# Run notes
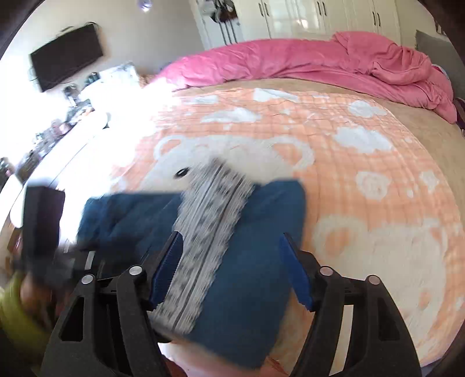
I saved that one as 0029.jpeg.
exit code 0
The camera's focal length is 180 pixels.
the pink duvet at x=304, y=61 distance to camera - 56.0 cm
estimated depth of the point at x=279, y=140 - 33.6 cm
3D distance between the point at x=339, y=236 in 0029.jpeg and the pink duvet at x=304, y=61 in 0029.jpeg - 73.4 cm
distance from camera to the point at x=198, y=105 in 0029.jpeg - 57.6 cm
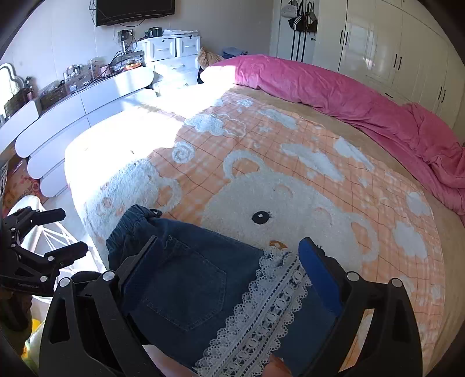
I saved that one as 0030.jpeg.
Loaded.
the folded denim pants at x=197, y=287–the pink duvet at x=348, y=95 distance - 86.0 cm
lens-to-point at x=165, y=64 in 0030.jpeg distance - 114.8 cm
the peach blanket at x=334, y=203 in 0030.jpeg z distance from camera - 32.2 cm
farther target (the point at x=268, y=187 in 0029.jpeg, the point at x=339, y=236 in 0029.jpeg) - the point at x=268, y=187 in 0029.jpeg
